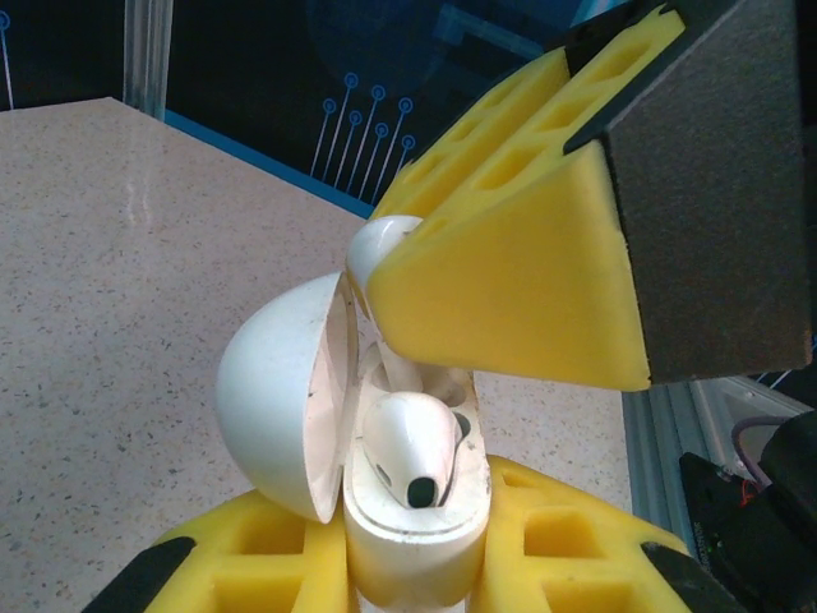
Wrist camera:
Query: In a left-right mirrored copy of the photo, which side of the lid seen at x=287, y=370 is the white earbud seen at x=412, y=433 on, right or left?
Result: Left.
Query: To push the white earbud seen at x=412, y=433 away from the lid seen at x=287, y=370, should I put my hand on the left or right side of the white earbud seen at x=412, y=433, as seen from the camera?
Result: Left.
